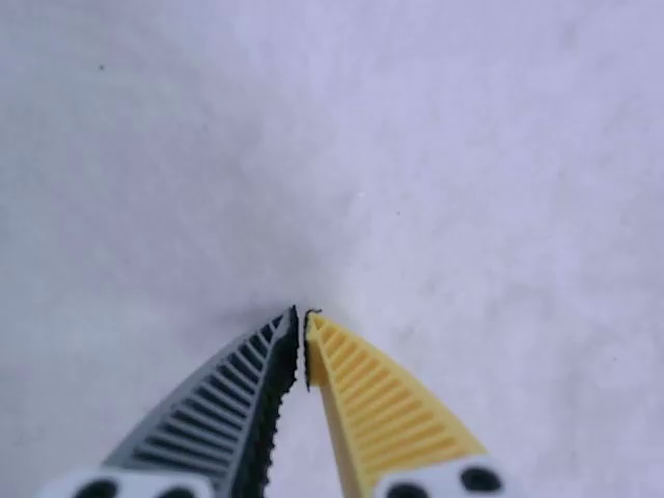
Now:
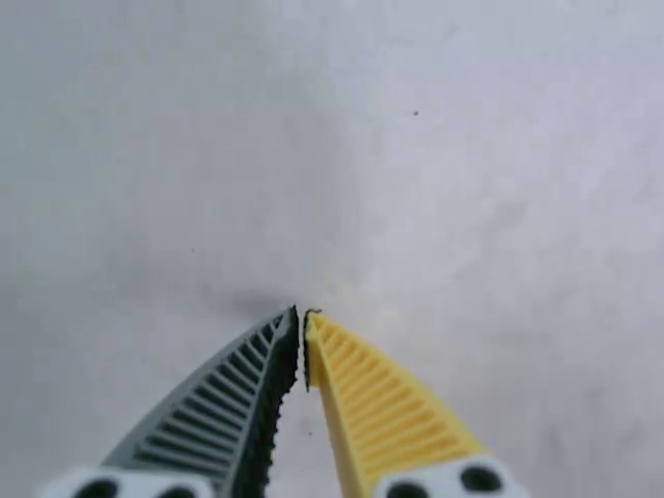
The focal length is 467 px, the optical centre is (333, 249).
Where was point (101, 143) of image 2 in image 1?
out of view
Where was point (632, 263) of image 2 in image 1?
[413, 143]
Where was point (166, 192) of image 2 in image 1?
out of view
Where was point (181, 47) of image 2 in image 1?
out of view
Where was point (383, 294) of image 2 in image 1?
[172, 264]
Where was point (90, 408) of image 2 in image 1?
out of view
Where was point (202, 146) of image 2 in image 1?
out of view
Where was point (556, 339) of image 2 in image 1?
[365, 250]
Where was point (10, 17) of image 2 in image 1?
out of view
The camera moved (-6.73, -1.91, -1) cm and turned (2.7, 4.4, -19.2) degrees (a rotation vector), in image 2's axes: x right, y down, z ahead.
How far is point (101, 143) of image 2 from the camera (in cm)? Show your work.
Same point in image 1: out of view, so can't triangulate
Estimated depth ≈ 12.6 cm
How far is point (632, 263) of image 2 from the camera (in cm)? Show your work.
Same point in image 1: (413, 143)
Lens distortion: small
Corrected for the turn = (413, 143) rotated by (-2.7, -4.4, 19.2) degrees = (403, 192)
Shift in x = 403 - 632 = -229 px
Pixels from centre = 403 - 333 = 70 px
Depth = (focal length × move right - pixels from centre × move ahead) / shift = (467 × (-6.73) - 70 × (-1)) / (-229) = (-3142.91 - (-70)) / (-229) = -3072.91 / (-229) = 13.4 cm
